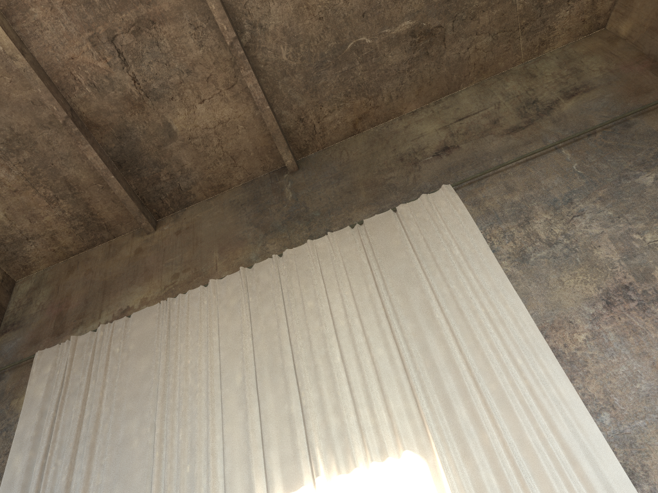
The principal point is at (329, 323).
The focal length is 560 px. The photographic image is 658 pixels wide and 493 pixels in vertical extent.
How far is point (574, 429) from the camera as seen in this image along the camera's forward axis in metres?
5.76

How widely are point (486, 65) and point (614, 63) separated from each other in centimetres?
220

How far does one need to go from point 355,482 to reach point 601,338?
3255 millimetres

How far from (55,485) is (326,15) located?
855 centimetres

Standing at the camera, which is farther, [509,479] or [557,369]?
[557,369]

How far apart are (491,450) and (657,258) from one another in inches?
130

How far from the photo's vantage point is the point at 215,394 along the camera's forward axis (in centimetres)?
787

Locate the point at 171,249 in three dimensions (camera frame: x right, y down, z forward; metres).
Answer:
(-3.03, -1.42, 10.90)

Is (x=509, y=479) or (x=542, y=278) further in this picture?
(x=542, y=278)

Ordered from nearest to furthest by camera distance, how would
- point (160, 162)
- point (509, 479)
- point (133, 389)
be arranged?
point (509, 479) < point (133, 389) < point (160, 162)

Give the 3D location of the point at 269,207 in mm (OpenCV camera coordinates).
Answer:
(-1120, -2184, 10643)

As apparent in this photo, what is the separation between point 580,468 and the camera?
5466 mm

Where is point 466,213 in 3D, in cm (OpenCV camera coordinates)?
(205, -162, 838)

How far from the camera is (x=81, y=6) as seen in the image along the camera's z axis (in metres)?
8.89

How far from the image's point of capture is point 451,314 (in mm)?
7279

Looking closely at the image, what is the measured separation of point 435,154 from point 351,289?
3364 mm

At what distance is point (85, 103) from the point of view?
391 inches

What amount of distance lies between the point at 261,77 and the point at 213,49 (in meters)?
0.94

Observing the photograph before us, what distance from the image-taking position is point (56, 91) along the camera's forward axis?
957cm

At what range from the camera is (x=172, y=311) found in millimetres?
9335

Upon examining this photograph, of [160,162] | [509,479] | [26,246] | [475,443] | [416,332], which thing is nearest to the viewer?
[509,479]

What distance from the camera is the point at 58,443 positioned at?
27.2ft

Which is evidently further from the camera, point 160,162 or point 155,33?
point 160,162
